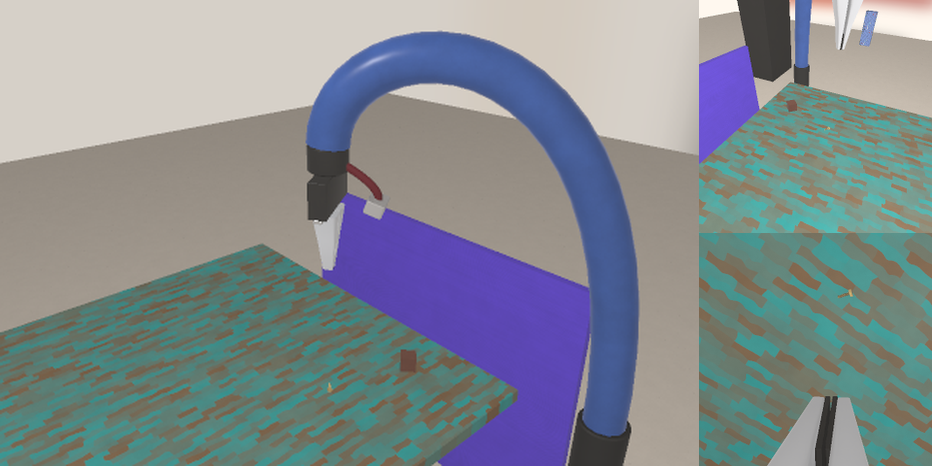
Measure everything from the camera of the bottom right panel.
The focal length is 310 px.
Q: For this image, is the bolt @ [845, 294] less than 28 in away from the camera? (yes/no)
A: Yes.
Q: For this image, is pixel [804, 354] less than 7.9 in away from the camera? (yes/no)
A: No.
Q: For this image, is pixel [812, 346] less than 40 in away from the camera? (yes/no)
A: Yes.
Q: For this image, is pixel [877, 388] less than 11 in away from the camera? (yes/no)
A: No.
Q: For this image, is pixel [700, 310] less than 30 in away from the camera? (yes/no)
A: Yes.
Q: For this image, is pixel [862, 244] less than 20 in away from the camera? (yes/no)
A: Yes.
